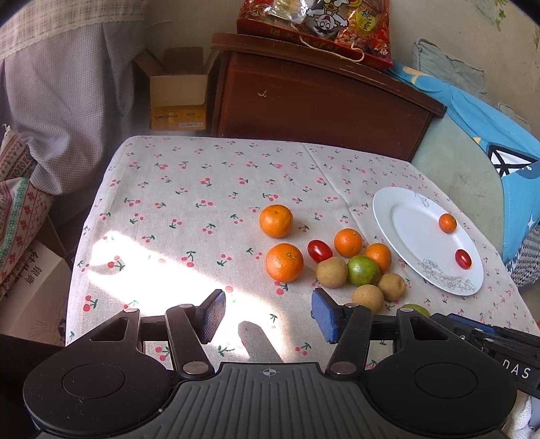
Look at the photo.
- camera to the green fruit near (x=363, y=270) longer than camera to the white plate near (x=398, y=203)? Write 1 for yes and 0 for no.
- 0
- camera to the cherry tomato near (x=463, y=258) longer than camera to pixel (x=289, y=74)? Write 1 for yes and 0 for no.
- 0
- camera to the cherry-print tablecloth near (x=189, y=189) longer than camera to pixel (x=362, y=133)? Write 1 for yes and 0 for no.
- 0
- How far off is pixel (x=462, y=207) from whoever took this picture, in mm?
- Roughly 396 mm.
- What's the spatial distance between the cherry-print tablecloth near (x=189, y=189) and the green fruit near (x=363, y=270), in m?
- It comes to 0.201 m.
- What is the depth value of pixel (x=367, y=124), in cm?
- 43.6 cm from the camera.
